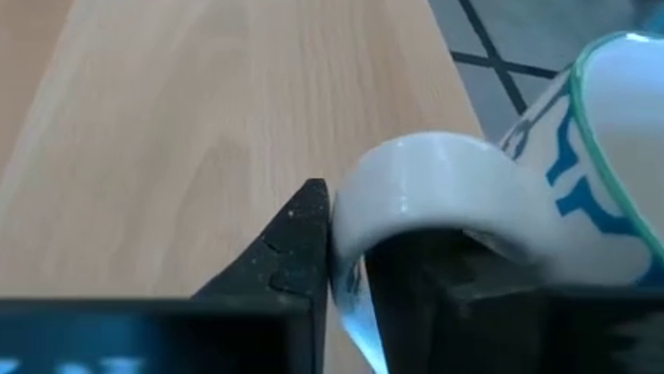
(1) In the image from the wrist camera, what shift lines the gripper up on the handle near (435, 181)? In mm, please.
Solution: right by 13, then up by 21
(2) Given the wrist camera frame, should the end effector be moved up or down to point directly at the mug near (606, 197)?
Solution: up
(3) How far should you strafe to line up with the mug near (606, 197)? In mm, please.
Solution: right by 39
